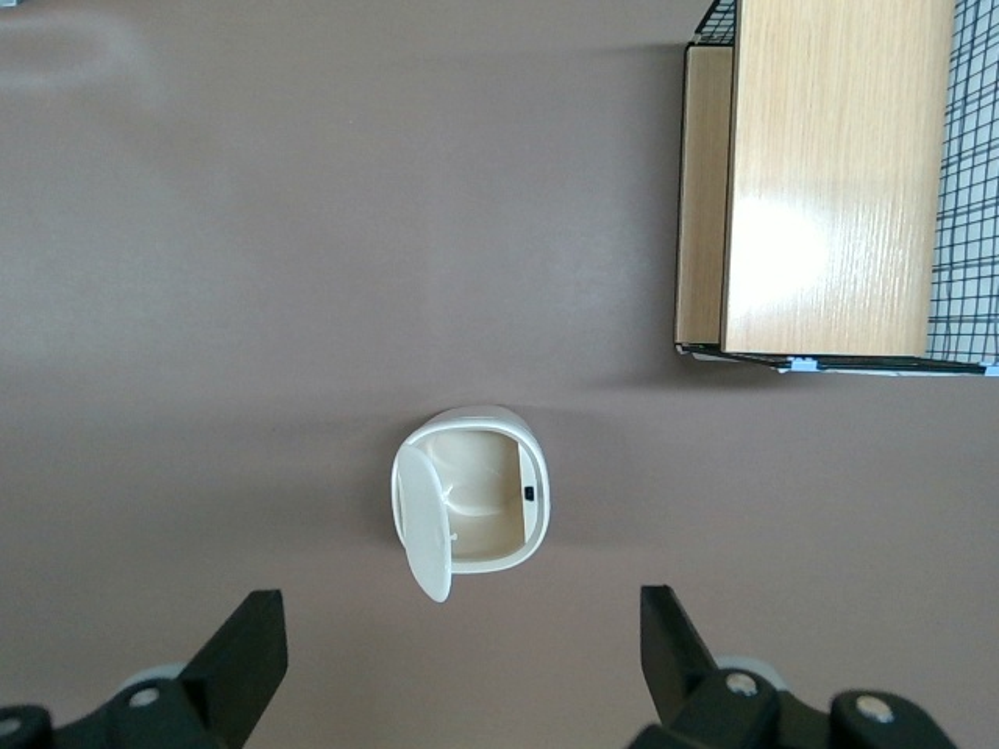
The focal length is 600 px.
### For a straight-on approach to the wooden box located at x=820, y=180, what lateral and vertical repositioning does the gripper need first?
A) right: 24.9 centimetres and down: 16.3 centimetres
B) right: 24.9 centimetres and up: 16.3 centimetres
C) left: 24.9 centimetres and down: 16.3 centimetres
D) left: 24.9 centimetres and up: 16.3 centimetres
B

### How far forward is the wooden box, measured from the fingertips along where the gripper points?
A) 18.9 centimetres
B) 32.8 centimetres
B

